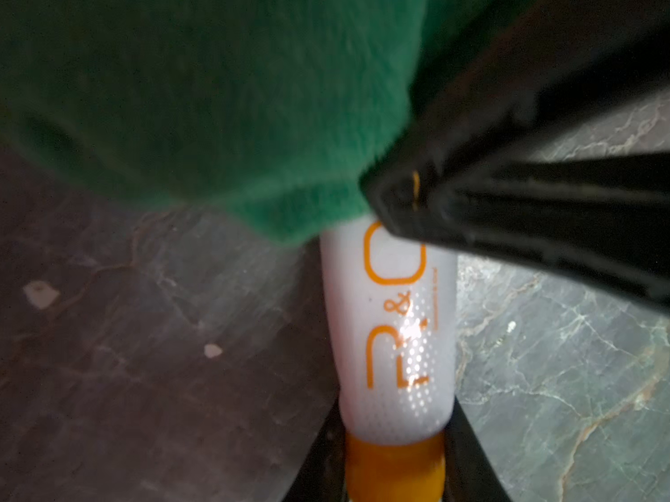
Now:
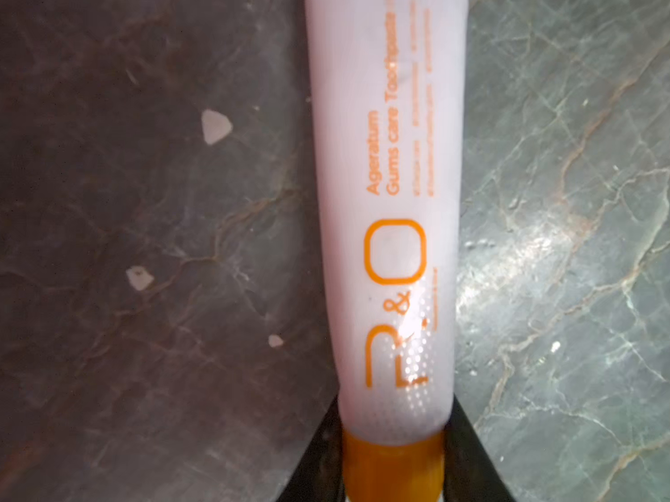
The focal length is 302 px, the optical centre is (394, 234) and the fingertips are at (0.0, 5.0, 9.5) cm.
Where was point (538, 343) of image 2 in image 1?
[494, 324]
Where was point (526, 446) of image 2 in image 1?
[491, 431]
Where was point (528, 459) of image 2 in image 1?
[493, 444]
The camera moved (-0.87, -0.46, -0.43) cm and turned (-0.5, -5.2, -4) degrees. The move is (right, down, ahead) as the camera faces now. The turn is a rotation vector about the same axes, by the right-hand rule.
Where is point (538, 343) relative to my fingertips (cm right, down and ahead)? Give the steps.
In image 1: (494, 324)
Lens distortion: small
With the camera's turn undone = (494, 324) rotated by (0.5, 5.2, 4) degrees = (518, 332)
Shift in x = 518 - 538 = -20 px
Pixels from centre = 518 - 394 = 124 px
Depth = (focal length × move right - pixels from centre × move ahead) / shift = (302 × (-0.87) - 124 × (-0.43)) / (-20) = (-262.74 - (-53.32)) / (-20) = -209.42 / (-20) = 10.5 cm
Right of the camera ≈ 5.0 cm
Down from the camera ≈ 3.5 cm
From the fingertips = (right, down, depth) - fingertips = (5.0, 3.5, 10.5) - (0.0, 5.0, 9.5) = (5.0, -1.5, 1.0) cm
Is that point where the fingertips would close? no
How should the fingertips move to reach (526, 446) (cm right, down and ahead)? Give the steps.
In image 1: (491, 431)
Lens distortion: small
With the camera's turn undone = (491, 431) rotated by (0.5, 5.2, 4) degrees = (507, 441)
Shift in x = 507 - 526 = -19 px
Pixels from centre = 507 - 394 = 113 px
Depth = (focal length × move right - pixels from centre × move ahead) / shift = (302 × (-0.87) - 113 × (-0.43)) / (-19) = (-262.74 - (-48.59)) / (-19) = -214.15 / (-19) = 11.3 cm
Right of the camera ≈ 5.0 cm
Down from the camera ≈ 7.5 cm
From the fingertips = (right, down, depth) - fingertips = (5.0, 7.5, 11.3) - (0.0, 5.0, 9.5) = (5.0, 2.5, 1.8) cm
Is that point where the fingertips would close? no
